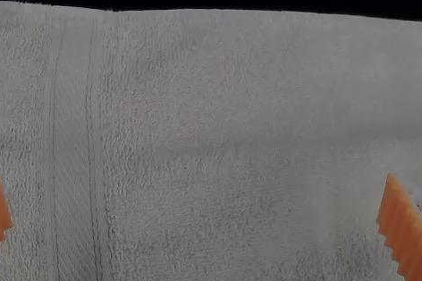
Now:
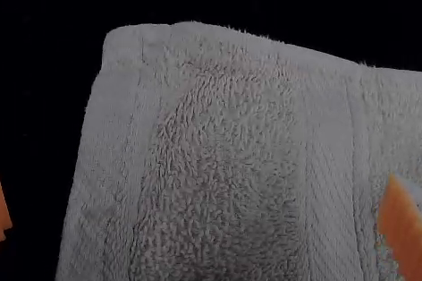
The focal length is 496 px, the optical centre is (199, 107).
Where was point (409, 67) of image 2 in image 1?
[150, 8]
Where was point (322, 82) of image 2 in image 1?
[72, 26]
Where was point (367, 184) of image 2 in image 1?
[96, 81]
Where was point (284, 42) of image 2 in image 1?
[51, 8]
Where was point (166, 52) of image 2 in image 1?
out of view
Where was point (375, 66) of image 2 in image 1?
[120, 10]
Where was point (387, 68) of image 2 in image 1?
[128, 11]
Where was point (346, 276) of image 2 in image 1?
[74, 136]
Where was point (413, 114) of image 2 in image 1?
[145, 37]
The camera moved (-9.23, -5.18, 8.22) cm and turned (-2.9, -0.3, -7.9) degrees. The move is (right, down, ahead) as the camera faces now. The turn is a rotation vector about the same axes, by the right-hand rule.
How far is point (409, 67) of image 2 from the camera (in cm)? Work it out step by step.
Match in image 1: (150, 8)
Lens distortion: too large to triangulate
Estimated depth ≈ 16.4 cm
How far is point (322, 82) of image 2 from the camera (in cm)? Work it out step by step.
Match in image 1: (72, 26)
Lens distortion: too large to triangulate
Estimated depth ≈ 14.8 cm
